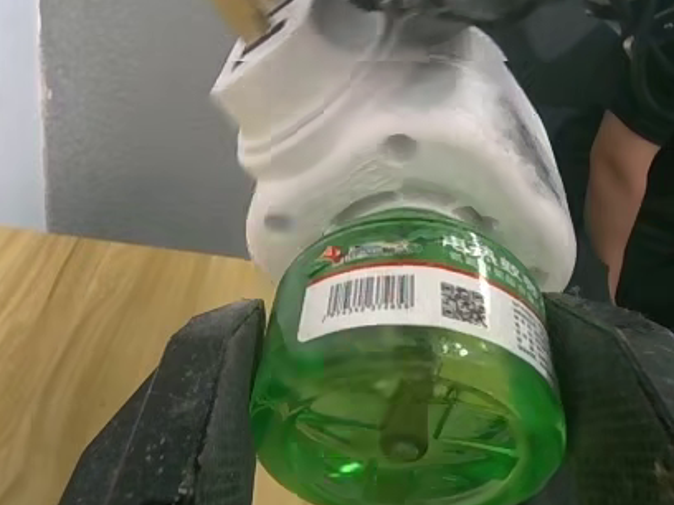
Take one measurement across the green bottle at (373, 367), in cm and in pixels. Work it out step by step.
Physical span ≈ 3.7 cm
Opposite edges: (260, 367), (550, 367)
Apparent span = 550 - 260 = 290 px
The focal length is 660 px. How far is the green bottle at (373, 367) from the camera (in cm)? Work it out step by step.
Distance from the camera = focal length * physical span / apparent span = 660 * 3.7 / 290 = 8.4 cm
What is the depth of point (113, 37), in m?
0.677
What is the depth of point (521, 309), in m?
0.085
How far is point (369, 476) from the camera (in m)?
0.092
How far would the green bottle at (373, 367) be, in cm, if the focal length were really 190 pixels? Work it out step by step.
Distance from the camera = focal length * physical span / apparent span = 190 * 3.7 / 290 = 2.4 cm
